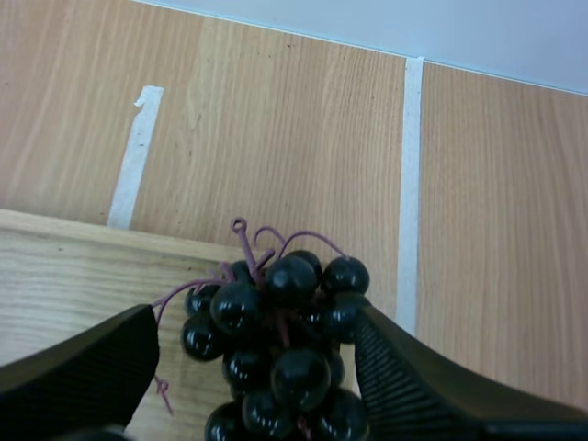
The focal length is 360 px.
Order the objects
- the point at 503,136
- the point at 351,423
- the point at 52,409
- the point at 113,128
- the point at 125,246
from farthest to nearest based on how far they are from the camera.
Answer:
1. the point at 503,136
2. the point at 113,128
3. the point at 125,246
4. the point at 351,423
5. the point at 52,409

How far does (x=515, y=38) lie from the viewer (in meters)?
0.216

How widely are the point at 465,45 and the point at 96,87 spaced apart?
0.230m

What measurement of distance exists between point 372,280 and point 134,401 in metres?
0.137

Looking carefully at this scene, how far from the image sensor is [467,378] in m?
0.069

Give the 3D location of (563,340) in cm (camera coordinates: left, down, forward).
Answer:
(-15.9, 7.0, 21.1)

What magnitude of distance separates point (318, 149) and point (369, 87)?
57mm

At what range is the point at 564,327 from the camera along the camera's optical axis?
0.697 feet

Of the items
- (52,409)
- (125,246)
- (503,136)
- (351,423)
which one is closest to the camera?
(52,409)

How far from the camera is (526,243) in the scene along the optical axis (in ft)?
0.727

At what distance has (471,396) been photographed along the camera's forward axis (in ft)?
0.200

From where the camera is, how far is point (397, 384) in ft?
0.261

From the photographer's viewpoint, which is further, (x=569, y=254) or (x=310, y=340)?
(x=569, y=254)

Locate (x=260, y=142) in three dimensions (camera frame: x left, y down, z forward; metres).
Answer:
(0.022, -0.048, 0.214)

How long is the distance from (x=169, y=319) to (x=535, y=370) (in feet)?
0.676

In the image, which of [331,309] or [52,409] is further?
[331,309]

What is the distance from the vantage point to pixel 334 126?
223 mm

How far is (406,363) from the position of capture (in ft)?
0.252

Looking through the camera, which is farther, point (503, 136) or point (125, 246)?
point (503, 136)

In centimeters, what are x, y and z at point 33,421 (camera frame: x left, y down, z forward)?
(4.7, 3.5, 6.3)

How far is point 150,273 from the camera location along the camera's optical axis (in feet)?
0.594

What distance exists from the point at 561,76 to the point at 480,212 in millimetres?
117

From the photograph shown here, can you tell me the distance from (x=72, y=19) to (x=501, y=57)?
10.72 inches
